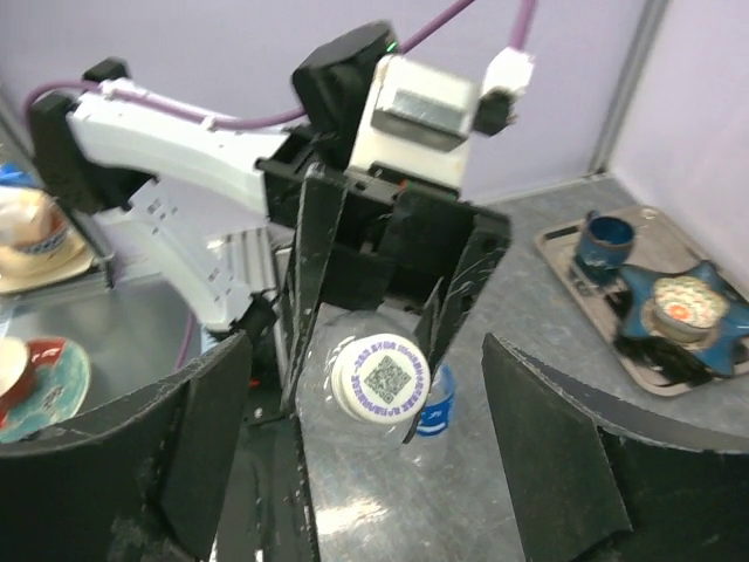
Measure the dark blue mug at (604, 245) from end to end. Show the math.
Real size ~ 9.5 cm
Opposite edges: (597, 269), (613, 217)
Size in pixels = sqrt((613 - 597)**2 + (269 - 217)**2) = 54 px
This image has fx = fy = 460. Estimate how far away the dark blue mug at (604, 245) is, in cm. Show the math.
Distance = focal length * real size / size in pixels = 460 * 9.5 / 54 = 80.9 cm
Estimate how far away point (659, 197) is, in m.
0.863
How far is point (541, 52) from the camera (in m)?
0.780
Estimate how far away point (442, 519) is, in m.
0.550
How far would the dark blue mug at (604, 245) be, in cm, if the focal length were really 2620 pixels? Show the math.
Distance = focal length * real size / size in pixels = 2620 * 9.5 / 54 = 460.9 cm
